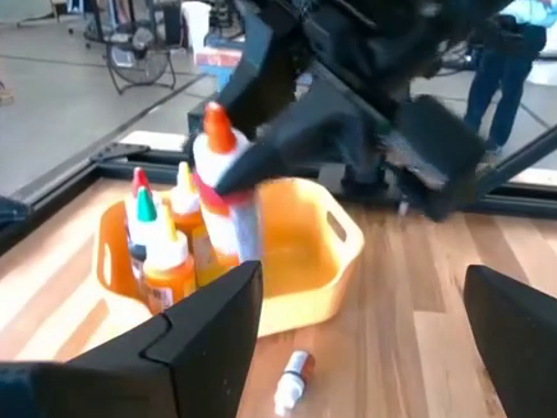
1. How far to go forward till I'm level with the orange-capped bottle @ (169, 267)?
The orange-capped bottle @ (169, 267) is 15.8 centimetres ahead.
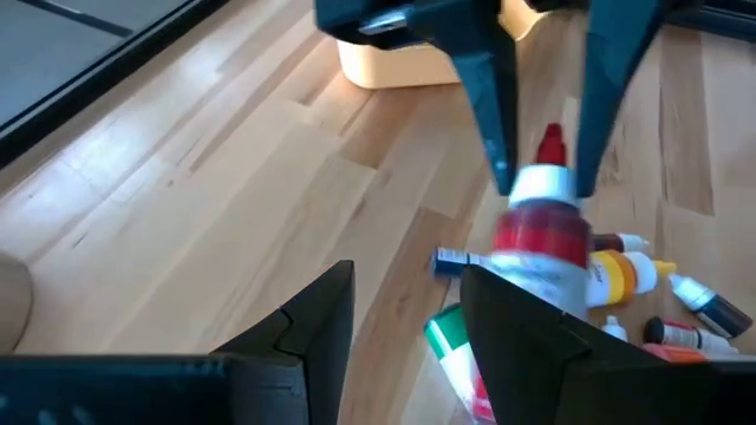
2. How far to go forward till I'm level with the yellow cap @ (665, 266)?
The yellow cap @ (665, 266) is 14.7 centimetres ahead.
